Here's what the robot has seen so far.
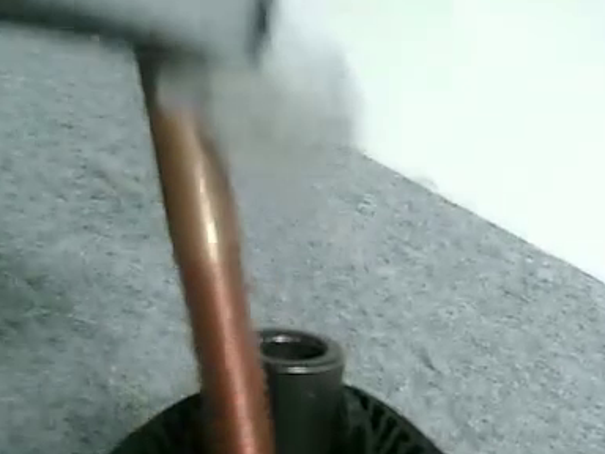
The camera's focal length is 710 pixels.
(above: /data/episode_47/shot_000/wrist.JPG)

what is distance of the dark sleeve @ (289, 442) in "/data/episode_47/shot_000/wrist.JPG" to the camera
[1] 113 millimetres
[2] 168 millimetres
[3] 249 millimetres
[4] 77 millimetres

[1] 113 millimetres

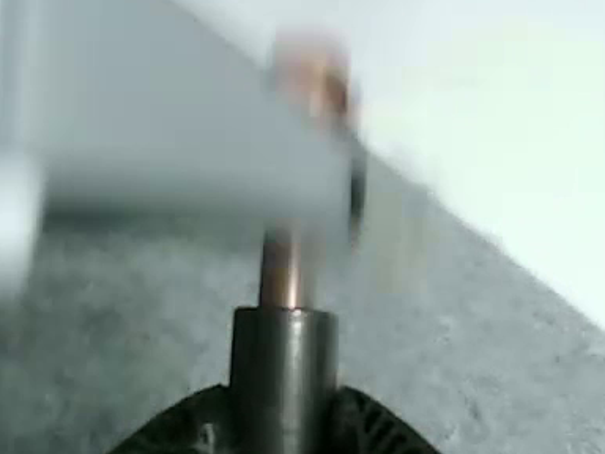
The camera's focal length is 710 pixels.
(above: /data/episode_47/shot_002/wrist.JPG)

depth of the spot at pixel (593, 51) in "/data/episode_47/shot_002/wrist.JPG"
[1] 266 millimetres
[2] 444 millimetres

[2] 444 millimetres

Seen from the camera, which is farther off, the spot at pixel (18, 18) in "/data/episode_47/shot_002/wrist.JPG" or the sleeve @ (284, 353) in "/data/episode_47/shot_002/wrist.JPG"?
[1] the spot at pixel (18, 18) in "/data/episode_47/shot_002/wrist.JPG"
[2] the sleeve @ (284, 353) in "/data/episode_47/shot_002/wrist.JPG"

[2] the sleeve @ (284, 353) in "/data/episode_47/shot_002/wrist.JPG"

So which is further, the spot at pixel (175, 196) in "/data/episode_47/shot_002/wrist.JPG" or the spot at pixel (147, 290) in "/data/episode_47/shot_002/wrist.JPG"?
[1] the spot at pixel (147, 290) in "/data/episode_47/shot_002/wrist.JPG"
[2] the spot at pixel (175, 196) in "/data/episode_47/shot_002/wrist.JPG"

[1] the spot at pixel (147, 290) in "/data/episode_47/shot_002/wrist.JPG"

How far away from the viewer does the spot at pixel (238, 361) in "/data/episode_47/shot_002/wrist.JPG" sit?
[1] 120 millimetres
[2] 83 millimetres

[1] 120 millimetres

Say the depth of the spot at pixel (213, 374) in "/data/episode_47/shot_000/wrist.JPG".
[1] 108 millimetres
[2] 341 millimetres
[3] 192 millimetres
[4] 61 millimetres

[1] 108 millimetres

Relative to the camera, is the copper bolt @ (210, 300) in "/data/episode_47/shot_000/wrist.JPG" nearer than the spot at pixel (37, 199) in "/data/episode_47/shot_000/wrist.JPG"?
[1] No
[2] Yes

[2] Yes

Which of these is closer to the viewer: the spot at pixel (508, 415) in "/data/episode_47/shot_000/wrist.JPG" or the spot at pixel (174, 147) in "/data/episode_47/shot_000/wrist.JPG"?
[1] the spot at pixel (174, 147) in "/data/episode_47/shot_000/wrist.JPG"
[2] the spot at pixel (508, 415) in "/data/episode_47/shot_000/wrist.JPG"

[1] the spot at pixel (174, 147) in "/data/episode_47/shot_000/wrist.JPG"

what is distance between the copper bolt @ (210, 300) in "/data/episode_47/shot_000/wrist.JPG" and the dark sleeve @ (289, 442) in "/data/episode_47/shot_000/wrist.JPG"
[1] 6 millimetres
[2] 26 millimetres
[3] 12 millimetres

[2] 26 millimetres

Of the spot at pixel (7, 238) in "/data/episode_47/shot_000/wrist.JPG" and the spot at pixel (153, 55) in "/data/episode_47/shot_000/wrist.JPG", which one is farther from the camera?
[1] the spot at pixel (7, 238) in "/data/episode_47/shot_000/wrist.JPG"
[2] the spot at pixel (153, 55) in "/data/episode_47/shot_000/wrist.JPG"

[1] the spot at pixel (7, 238) in "/data/episode_47/shot_000/wrist.JPG"

